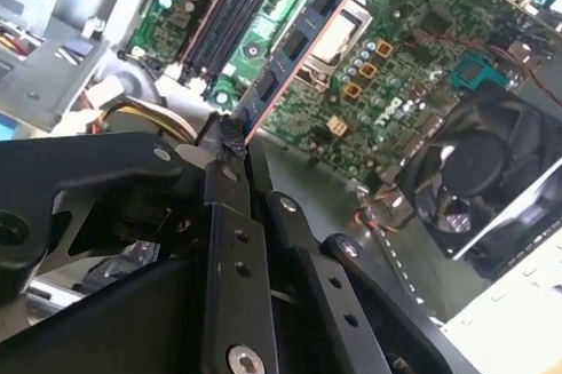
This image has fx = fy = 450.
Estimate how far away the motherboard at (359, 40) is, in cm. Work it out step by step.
Physical size ≈ 28.3 cm
Endpoints: (137, 31), (551, 48)
Apparent size = √((551 − 137)² + (48 − 31)²) = 414 px
Distance from the camera = focal length × physical size / apparent size = 450 × 28.3 / 414 = 30.8 cm
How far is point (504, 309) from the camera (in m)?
0.254
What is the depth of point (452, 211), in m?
0.277
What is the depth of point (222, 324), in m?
0.068
